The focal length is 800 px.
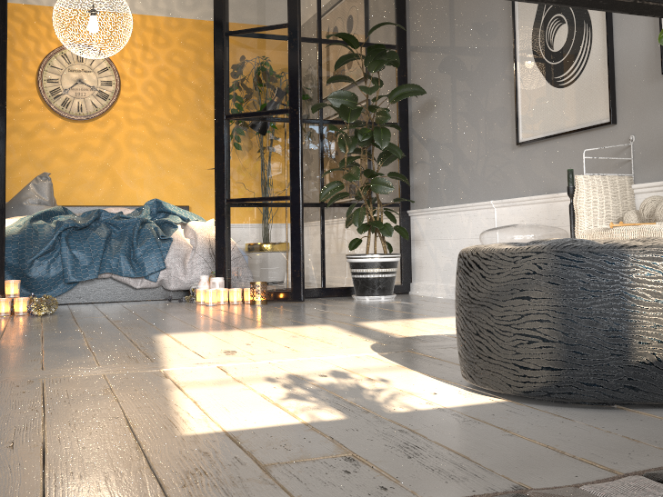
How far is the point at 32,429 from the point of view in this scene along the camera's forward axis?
1.64 m

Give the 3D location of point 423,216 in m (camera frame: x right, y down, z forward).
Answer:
(0.64, -0.22, 5.57)

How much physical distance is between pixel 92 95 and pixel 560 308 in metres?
6.70

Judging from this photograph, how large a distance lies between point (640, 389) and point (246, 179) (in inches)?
153

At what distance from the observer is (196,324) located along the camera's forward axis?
3.77 meters

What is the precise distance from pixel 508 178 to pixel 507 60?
676 millimetres

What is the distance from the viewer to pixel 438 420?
5.23 feet

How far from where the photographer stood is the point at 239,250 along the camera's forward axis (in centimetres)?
525

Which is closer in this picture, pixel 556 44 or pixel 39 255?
pixel 556 44

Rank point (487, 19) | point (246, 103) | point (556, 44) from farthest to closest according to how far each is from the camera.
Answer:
point (246, 103) > point (487, 19) > point (556, 44)

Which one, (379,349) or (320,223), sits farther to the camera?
(320,223)

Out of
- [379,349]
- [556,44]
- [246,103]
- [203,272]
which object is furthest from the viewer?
[203,272]

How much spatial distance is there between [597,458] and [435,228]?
415 cm

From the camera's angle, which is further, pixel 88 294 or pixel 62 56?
pixel 62 56

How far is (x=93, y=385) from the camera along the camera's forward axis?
2.15 metres

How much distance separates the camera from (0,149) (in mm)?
4849

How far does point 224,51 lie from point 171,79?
2726 mm

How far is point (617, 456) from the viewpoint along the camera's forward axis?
1.29 m

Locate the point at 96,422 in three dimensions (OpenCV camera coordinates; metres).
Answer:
(-0.47, 0.35, 1.68)

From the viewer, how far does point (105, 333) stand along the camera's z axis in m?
3.46

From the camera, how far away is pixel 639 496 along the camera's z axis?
1.03 meters

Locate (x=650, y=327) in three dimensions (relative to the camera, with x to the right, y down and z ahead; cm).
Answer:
(64, 16, 159)

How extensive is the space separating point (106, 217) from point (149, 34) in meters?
2.72
